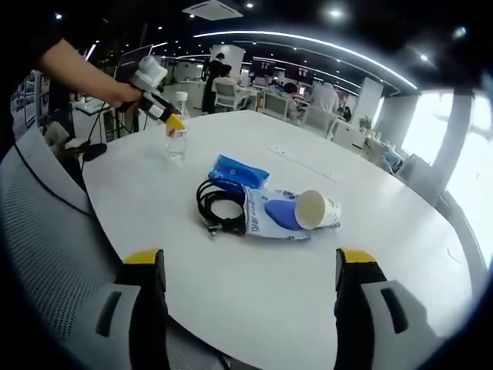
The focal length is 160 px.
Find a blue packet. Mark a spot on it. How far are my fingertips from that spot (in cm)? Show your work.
Where the fingertips would meet: pixel (262, 248), depth ≈ 12.8 cm
Blue packet: pixel (239, 171), depth ≈ 38.8 cm
Ahead = object depth - fingertip depth = 38.8 - 12.8 = 26.0 cm
Right of the fingertips ≈ -3.3 cm
Down from the fingertips ≈ -8.0 cm
Straight-line distance = √(ahead² + right² + down²) = √(26.0² + (-3.3)² + (-8.0)²) = 27.4 cm
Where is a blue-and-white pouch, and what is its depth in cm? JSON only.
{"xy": [271, 216], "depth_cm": 29.6}
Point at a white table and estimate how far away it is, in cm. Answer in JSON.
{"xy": [254, 284], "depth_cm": 19.9}
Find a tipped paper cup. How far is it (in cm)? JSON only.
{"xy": [316, 208], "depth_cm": 26.6}
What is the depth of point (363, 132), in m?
2.558
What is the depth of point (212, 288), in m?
0.182
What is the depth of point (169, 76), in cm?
452.1
